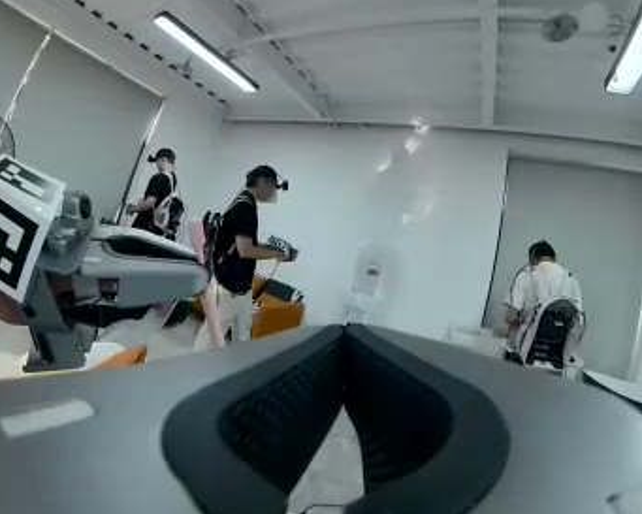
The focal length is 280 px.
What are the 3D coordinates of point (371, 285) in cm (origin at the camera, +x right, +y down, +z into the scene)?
(47.3, 27.3, 269.1)

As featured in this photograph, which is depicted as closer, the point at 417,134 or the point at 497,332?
the point at 497,332

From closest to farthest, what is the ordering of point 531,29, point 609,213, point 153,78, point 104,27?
point 531,29 < point 609,213 < point 104,27 < point 153,78

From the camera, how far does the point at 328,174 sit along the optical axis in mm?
3179

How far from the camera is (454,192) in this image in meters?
2.507

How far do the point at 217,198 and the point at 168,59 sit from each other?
6.661 ft

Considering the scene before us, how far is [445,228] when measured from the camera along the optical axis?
254.2 cm

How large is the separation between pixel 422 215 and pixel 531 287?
1.335 metres

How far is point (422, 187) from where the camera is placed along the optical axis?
266.0 cm

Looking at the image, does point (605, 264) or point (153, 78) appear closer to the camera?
point (605, 264)

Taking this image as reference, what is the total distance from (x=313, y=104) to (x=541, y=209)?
8.652 ft

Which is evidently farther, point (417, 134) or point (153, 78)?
point (153, 78)

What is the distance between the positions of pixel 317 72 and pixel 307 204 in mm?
1478

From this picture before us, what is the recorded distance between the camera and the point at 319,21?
1672 millimetres

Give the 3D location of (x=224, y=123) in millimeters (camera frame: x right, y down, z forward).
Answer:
(-1608, -2098, 4165)

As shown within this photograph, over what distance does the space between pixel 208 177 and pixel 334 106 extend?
232.2 cm

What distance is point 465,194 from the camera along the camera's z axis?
2.459 meters

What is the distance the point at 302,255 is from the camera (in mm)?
3258

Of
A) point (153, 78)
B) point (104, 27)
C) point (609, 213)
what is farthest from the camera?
point (153, 78)

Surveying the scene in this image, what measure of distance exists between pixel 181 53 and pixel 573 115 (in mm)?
4246

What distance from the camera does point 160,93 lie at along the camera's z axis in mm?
3282

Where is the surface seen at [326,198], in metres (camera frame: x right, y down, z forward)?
(0.060, -0.653, 3.163)

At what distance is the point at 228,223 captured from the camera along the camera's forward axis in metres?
1.704
